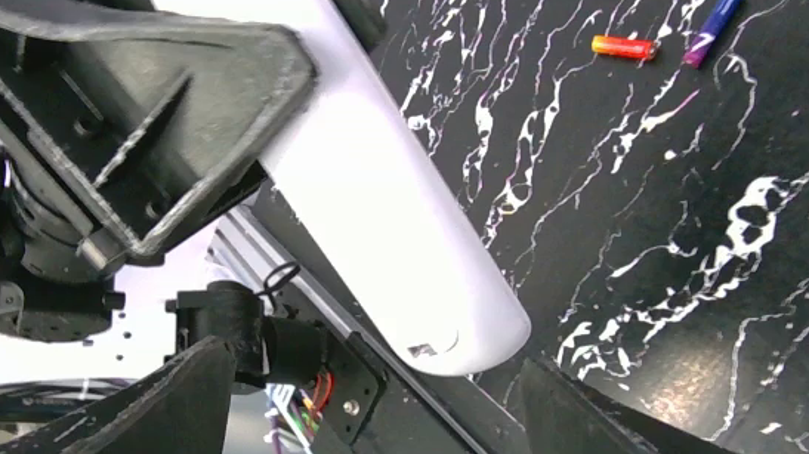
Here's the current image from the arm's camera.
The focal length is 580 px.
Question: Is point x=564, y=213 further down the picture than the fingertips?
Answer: No.

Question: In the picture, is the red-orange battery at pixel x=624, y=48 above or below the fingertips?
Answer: Above.

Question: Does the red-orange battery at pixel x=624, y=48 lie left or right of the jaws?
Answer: Right.

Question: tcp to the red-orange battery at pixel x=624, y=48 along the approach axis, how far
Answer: ~11.0 inches.

